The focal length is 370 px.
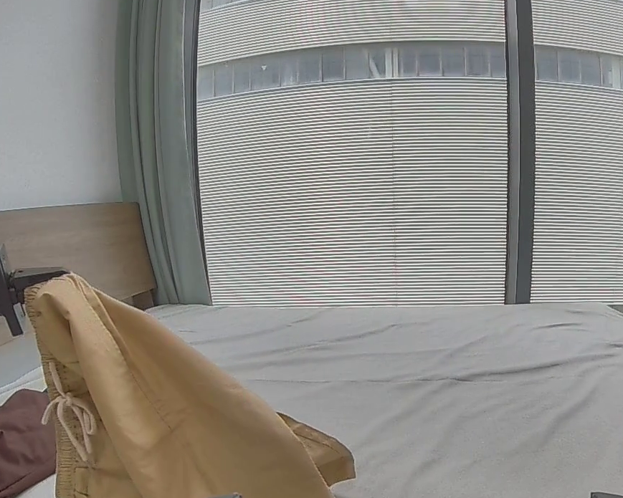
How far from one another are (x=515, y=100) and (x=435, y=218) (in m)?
0.590

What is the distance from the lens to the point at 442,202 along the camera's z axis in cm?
150.6

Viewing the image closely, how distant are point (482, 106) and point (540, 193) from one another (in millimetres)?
450

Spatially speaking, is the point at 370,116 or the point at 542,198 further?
the point at 370,116

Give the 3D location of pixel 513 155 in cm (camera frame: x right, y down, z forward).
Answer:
(78.7, -40.6, 134.3)

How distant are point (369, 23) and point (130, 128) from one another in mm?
1131

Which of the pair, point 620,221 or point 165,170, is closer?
point 620,221

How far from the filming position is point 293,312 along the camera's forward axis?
1.447 m

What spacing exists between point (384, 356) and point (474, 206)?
0.875 metres

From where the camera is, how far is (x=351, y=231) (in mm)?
1613

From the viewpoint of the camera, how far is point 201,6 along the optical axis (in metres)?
1.729

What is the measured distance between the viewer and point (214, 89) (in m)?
1.731

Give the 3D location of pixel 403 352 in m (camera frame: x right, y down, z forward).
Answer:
(0.239, 0.276, 0.944)

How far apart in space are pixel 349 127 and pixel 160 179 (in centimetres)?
82.6

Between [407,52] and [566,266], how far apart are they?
1126 millimetres

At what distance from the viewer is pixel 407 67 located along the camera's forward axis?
1495 mm

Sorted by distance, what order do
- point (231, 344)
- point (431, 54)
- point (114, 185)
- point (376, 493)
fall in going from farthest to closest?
point (114, 185) > point (431, 54) > point (231, 344) > point (376, 493)

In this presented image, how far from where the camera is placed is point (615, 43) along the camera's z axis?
1.140 meters

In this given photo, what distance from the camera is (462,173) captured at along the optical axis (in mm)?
1476

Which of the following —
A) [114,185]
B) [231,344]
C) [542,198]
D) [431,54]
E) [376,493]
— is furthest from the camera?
[114,185]

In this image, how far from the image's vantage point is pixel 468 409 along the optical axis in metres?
0.616

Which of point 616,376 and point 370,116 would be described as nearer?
point 616,376

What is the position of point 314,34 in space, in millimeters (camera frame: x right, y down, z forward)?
(-26, -950, 1587)
